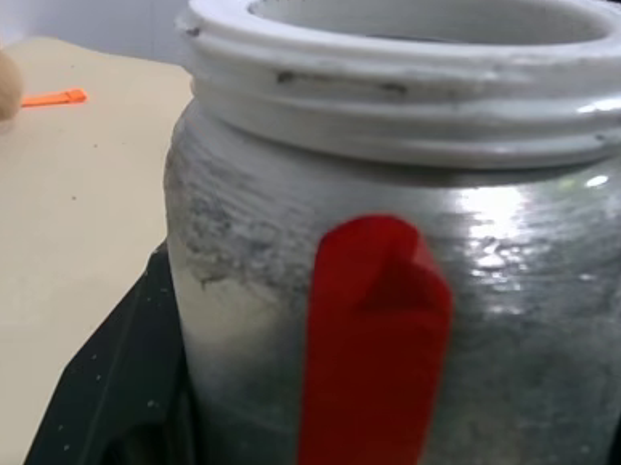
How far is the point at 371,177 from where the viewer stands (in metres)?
0.06

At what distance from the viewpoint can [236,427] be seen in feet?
0.20

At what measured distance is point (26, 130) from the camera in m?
0.54

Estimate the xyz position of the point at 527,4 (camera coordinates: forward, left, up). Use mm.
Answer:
(69, -24, 26)

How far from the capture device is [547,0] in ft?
0.22

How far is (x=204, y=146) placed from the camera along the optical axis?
0.198 ft

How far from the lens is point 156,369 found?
0.210ft

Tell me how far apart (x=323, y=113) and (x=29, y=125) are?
55.5 centimetres

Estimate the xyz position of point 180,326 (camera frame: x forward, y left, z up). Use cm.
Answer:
(6.9, 1.4, -1.0)

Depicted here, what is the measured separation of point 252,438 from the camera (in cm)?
6.1

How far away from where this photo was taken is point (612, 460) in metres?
0.06

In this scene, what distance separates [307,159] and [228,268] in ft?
0.04

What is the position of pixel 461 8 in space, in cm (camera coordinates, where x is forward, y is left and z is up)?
(7.2, -1.8, 2.6)

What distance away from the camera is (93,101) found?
2.003 feet

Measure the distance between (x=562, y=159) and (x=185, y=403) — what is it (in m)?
0.04

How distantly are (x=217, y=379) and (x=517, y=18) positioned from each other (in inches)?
2.01
